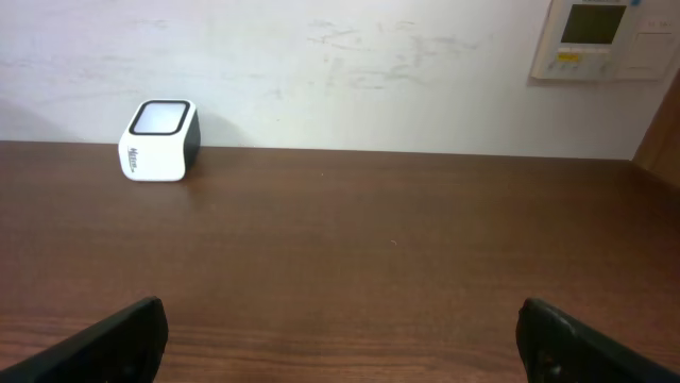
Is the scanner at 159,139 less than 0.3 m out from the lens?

no

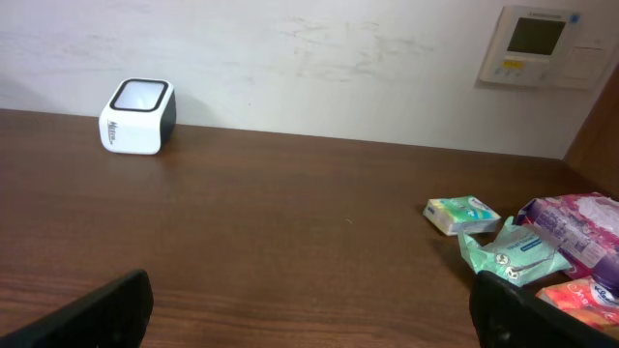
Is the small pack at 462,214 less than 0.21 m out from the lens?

no

